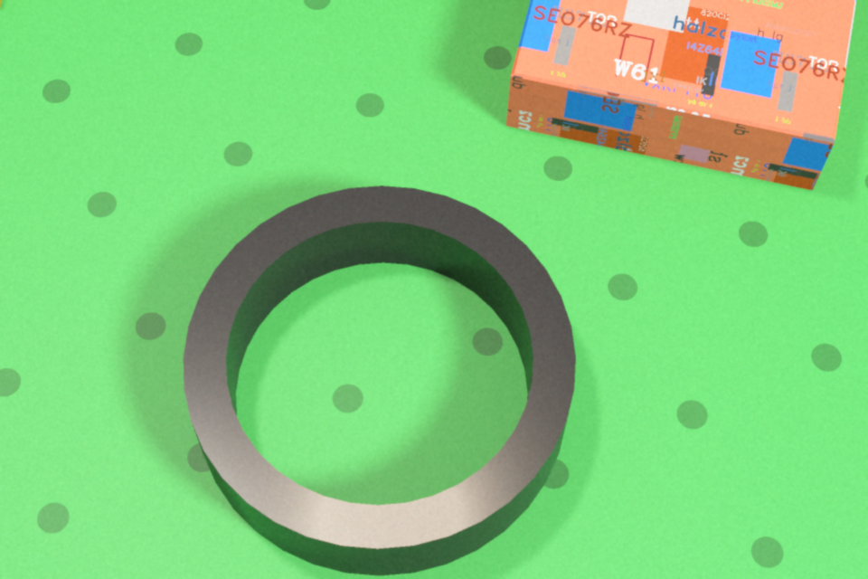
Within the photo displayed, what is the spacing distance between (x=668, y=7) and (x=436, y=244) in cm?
9.3

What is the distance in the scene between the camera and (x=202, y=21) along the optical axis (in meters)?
0.465

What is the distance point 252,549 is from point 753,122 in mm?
171

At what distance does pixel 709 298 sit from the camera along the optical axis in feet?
1.404

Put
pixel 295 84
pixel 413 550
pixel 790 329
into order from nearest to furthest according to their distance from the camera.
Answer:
pixel 413 550 < pixel 790 329 < pixel 295 84

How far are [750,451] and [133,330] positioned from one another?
16.4cm

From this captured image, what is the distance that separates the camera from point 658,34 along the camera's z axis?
43.2 centimetres

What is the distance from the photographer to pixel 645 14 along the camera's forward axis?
1.425 ft

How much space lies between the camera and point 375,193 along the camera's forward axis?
16.28 inches

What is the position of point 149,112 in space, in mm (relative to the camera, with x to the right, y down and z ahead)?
(-81, -50, 452)

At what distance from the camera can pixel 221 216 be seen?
43.7 cm

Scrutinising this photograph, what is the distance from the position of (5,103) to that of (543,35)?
15.4 centimetres

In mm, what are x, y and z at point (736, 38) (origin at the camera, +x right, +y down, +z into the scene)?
(82, -68, 431)

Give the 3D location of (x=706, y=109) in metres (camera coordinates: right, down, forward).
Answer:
(0.072, -0.048, 0.422)

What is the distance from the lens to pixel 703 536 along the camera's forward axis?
0.400m

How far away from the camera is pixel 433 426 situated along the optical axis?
0.412 m

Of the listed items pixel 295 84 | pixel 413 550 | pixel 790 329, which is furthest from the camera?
pixel 295 84

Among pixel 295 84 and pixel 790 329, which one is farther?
pixel 295 84

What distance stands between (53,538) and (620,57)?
194 mm

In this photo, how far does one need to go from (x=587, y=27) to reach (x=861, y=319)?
0.108 meters

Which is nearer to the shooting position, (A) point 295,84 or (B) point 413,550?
(B) point 413,550

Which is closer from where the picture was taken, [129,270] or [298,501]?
[298,501]

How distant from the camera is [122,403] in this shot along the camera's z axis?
414mm
